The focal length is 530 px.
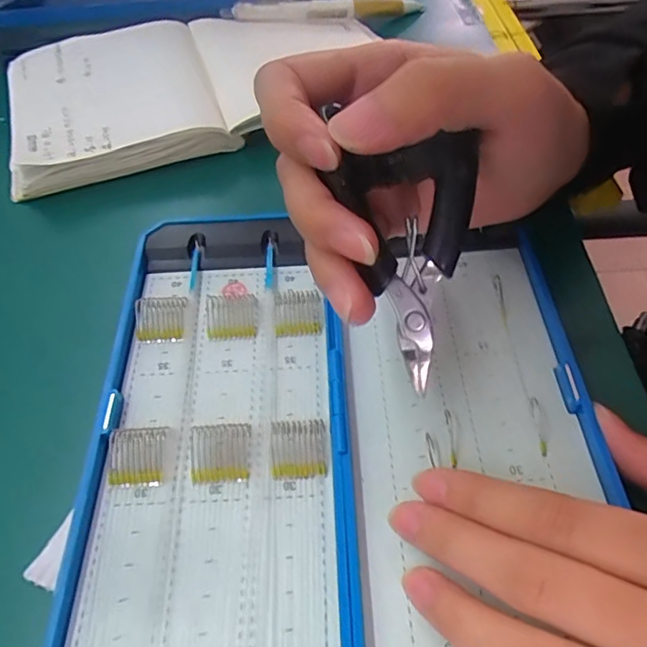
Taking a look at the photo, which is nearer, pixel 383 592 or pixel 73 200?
pixel 383 592

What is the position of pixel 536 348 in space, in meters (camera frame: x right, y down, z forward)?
(0.084, 0.010, 0.208)

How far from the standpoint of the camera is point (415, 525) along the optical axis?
0.536 ft

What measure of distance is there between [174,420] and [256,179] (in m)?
0.172

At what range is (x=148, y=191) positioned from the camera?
31.3cm

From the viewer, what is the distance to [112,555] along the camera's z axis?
17.3 centimetres

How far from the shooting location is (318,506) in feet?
0.591

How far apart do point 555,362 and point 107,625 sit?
177mm

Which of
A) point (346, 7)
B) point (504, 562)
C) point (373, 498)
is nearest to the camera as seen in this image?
point (504, 562)

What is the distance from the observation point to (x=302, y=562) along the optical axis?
0.170 meters

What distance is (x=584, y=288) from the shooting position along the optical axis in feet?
0.752

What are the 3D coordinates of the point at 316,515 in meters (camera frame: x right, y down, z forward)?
(-0.002, 0.064, 0.178)

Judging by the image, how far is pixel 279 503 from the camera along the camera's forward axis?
0.596 ft

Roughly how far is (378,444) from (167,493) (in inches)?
3.00

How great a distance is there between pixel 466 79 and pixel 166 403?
0.153m

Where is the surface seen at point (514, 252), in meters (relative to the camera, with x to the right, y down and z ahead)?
(0.087, -0.032, 0.239)

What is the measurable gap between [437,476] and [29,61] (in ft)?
1.171

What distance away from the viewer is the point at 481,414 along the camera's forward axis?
0.639ft

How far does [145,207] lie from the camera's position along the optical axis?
313mm

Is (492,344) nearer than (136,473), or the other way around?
(136,473)

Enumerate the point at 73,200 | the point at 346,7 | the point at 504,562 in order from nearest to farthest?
the point at 504,562
the point at 73,200
the point at 346,7

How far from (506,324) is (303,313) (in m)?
0.084

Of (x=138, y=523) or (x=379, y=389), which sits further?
(x=379, y=389)
